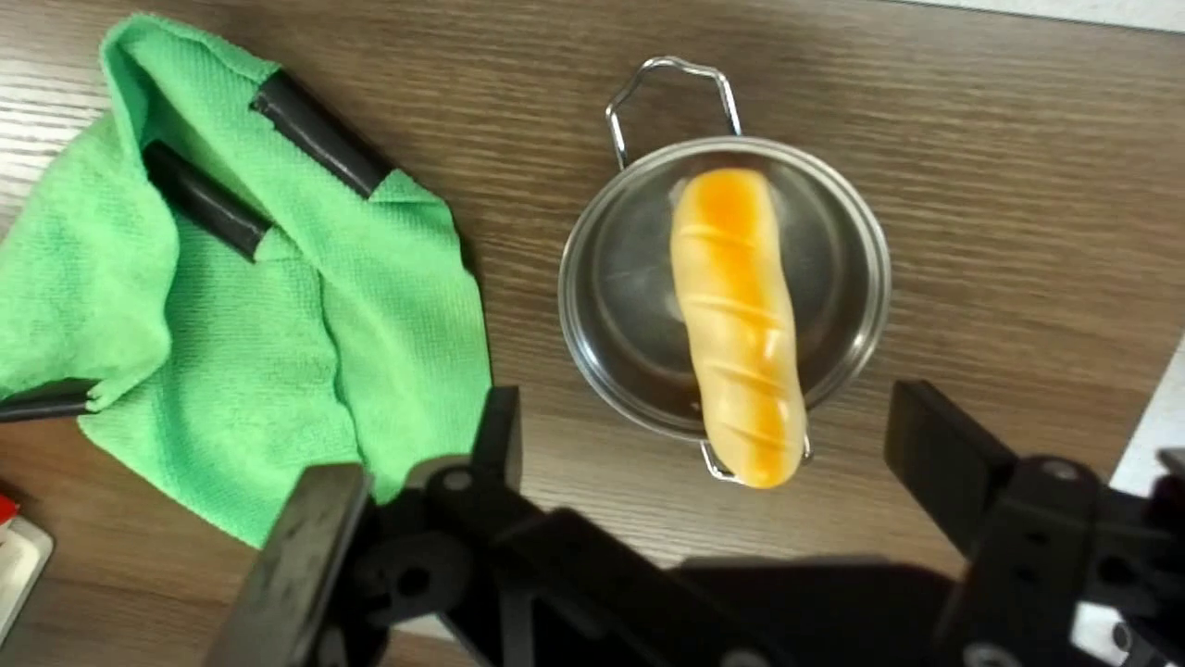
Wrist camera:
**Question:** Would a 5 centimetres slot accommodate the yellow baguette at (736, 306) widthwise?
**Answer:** Yes.

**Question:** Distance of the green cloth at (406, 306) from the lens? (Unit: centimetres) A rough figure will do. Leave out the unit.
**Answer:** 25

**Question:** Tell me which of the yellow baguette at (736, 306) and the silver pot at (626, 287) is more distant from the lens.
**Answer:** silver pot

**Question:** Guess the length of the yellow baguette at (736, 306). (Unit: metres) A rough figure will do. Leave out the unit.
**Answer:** 0.10

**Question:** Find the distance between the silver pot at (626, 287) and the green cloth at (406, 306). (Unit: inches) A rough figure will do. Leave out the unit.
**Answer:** 3

